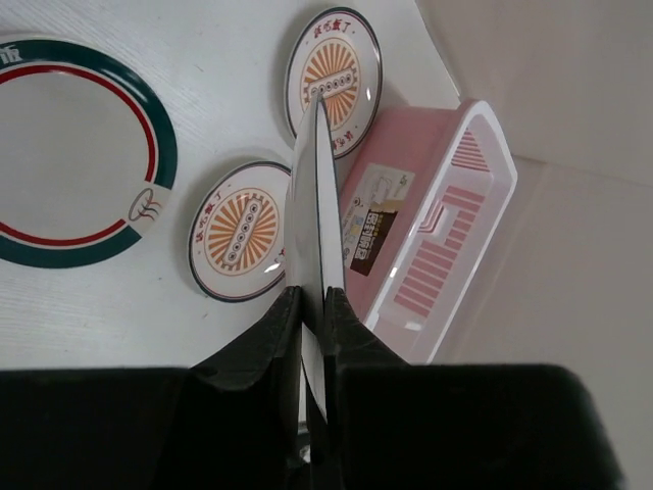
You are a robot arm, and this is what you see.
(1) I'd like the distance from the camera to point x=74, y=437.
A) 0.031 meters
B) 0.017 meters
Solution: A
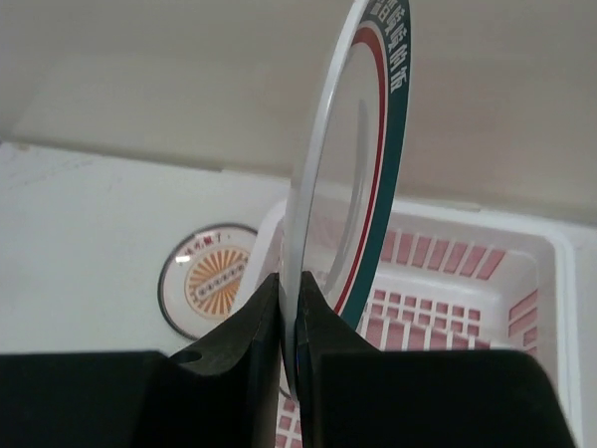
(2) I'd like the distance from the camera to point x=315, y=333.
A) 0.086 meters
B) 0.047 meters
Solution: A
